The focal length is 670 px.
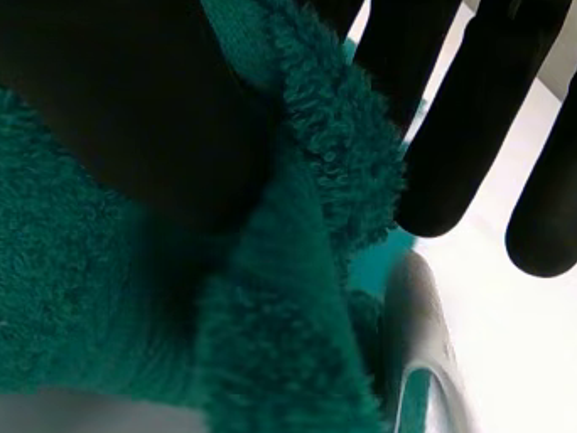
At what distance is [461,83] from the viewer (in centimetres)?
13.1

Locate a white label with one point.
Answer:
(436, 379)

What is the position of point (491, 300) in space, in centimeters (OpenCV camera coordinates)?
(10.2, 4.2, 32.5)

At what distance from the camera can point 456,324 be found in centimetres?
29.6

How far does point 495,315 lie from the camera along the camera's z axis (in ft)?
1.03

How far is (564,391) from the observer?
0.30 metres

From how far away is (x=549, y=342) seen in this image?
1.061ft

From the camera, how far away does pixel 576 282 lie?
15.33 inches

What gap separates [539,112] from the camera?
0.59 m

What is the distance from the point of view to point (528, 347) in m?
0.31
